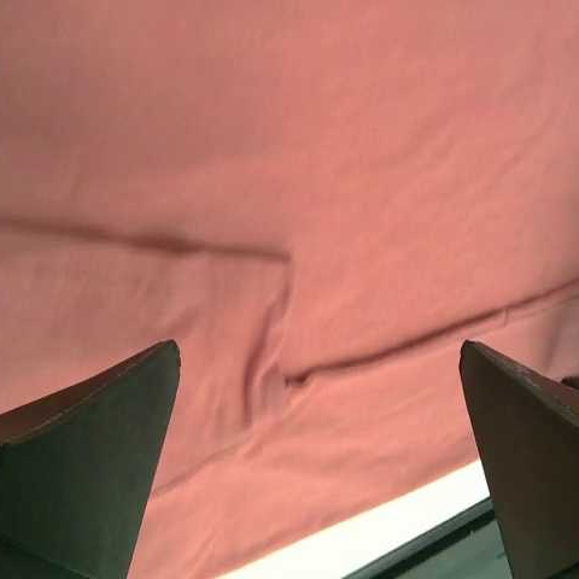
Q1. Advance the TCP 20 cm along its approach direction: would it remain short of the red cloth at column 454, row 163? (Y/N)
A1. N

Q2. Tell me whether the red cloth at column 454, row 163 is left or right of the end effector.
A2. right

